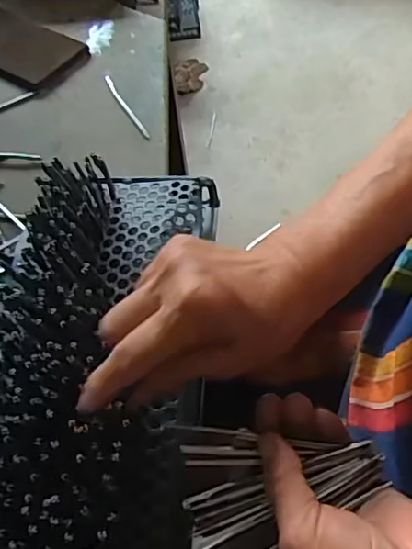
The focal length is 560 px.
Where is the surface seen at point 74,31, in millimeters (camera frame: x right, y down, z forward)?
(-159, -295, 665)

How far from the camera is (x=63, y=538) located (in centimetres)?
30.5

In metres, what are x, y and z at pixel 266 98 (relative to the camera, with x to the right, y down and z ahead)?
(0.135, -0.395, 1.226)

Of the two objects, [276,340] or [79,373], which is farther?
[79,373]

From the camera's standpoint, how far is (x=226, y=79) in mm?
1295

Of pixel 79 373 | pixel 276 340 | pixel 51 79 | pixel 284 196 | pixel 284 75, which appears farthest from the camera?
pixel 284 75

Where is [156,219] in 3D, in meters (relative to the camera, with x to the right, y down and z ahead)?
(-0.038, -0.043, 0.437)

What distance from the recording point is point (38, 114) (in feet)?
1.989

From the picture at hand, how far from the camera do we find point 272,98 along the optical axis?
1.237m

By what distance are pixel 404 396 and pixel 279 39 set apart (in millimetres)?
1193

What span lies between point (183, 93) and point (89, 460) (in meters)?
1.103

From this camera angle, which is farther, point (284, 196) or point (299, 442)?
point (284, 196)

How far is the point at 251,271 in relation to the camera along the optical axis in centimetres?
30.4

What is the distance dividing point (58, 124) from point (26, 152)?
0.047m

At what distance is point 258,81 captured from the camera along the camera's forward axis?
1.277 m

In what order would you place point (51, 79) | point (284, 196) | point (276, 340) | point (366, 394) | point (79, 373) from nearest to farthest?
1. point (276, 340)
2. point (79, 373)
3. point (366, 394)
4. point (51, 79)
5. point (284, 196)

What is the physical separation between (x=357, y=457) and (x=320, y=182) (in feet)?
2.961

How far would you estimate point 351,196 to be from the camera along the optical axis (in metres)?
0.325

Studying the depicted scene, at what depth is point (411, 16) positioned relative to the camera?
1330mm

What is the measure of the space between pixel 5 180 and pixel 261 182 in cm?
66.1

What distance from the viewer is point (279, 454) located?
298mm

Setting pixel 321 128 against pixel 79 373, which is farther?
pixel 321 128

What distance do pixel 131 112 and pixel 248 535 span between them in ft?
1.462
